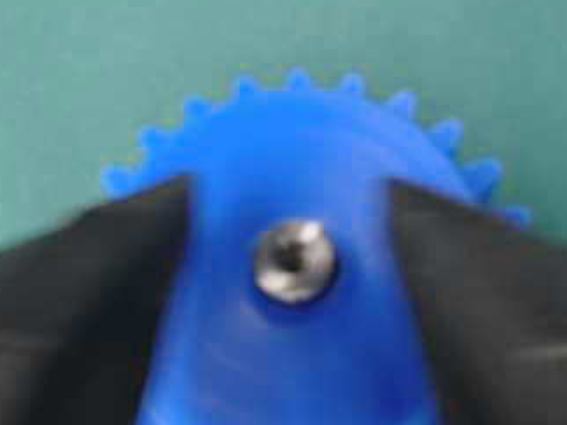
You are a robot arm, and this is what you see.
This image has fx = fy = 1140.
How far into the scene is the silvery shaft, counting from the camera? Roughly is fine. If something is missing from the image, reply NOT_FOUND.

17 centimeters or so.

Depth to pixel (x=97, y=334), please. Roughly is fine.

The depth is 12 centimeters.

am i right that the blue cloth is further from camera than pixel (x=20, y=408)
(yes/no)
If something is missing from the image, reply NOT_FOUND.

NOT_FOUND

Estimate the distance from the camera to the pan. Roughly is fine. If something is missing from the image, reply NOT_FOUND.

NOT_FOUND

